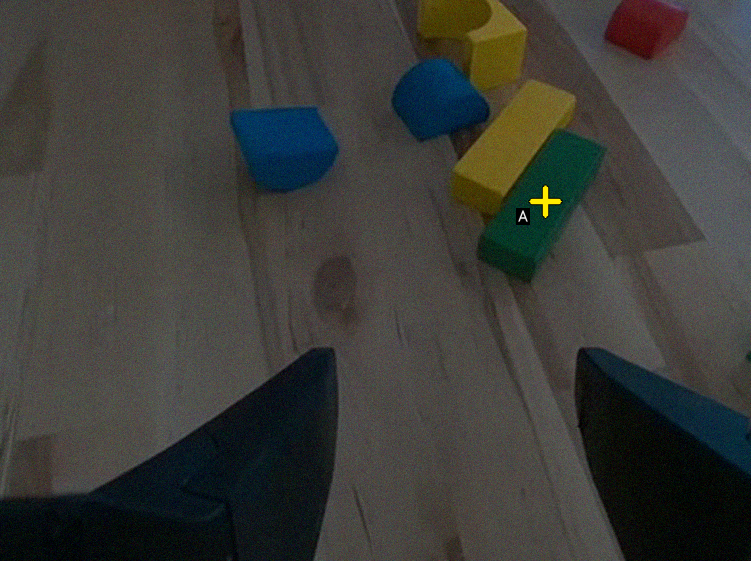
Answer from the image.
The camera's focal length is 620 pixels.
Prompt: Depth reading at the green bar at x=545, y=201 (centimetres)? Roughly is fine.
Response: about 25 cm

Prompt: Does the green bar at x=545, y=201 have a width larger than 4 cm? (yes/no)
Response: no

